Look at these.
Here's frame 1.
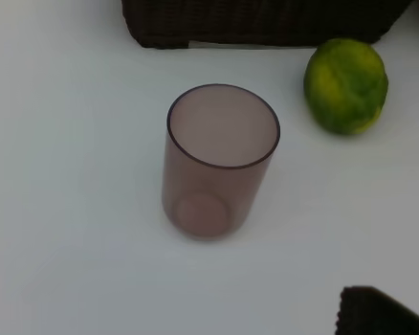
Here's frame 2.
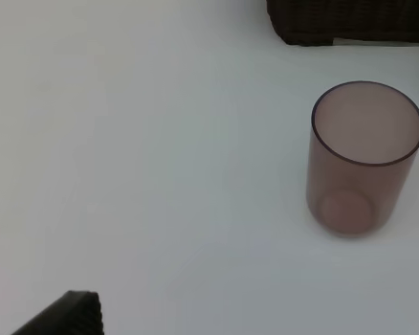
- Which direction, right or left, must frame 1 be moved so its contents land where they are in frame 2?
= right
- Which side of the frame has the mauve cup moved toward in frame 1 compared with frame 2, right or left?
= left
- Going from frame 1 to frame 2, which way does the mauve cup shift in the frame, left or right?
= right
